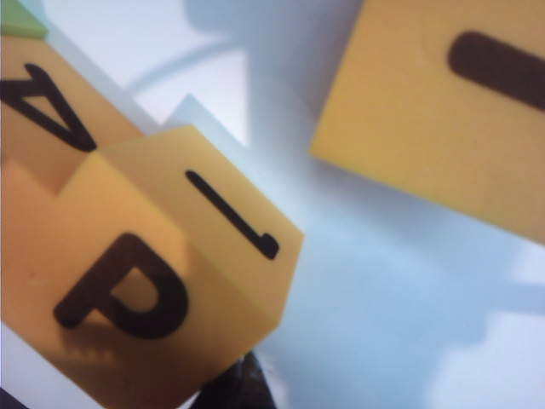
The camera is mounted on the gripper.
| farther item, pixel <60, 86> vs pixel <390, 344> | Pixel <390, 344>. |
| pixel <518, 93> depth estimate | 6.2 centimetres. |
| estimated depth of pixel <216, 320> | 8.1 centimetres. |
